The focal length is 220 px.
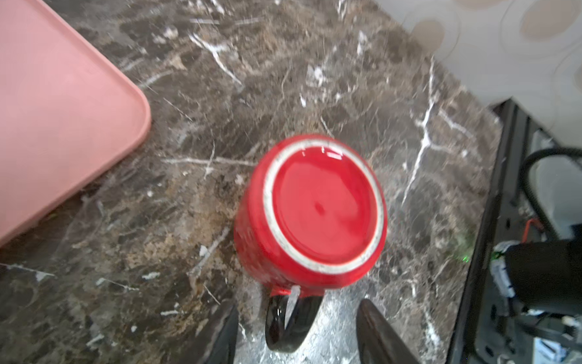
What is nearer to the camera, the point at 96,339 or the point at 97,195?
the point at 96,339

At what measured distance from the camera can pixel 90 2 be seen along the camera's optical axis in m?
0.212

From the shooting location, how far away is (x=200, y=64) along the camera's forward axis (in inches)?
8.84

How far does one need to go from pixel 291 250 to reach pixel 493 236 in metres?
0.278

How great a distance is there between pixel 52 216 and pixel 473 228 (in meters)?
0.397

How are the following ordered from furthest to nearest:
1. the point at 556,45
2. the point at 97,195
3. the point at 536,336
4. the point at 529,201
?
1. the point at 556,45
2. the point at 529,201
3. the point at 536,336
4. the point at 97,195

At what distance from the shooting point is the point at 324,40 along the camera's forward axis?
0.958ft

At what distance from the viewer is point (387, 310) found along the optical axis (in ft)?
0.637

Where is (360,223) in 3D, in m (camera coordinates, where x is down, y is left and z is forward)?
(0.021, -0.038, 0.118)

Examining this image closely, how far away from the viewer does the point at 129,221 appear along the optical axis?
162mm

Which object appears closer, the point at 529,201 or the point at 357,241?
the point at 357,241

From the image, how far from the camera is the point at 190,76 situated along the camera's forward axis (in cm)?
21.7

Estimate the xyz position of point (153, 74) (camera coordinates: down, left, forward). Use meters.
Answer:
(-0.092, 0.126, 0.206)

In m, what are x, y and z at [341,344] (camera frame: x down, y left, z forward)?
(0.123, -0.041, 0.174)

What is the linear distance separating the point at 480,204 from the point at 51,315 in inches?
16.36

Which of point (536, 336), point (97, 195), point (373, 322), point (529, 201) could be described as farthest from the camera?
point (529, 201)

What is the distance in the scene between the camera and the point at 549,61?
336 millimetres

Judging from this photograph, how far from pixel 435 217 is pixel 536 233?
151mm

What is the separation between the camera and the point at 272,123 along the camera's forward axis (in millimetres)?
225

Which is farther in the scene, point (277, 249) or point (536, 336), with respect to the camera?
point (536, 336)

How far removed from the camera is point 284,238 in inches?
4.02

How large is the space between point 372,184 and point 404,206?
0.456 ft

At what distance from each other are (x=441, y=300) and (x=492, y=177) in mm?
195
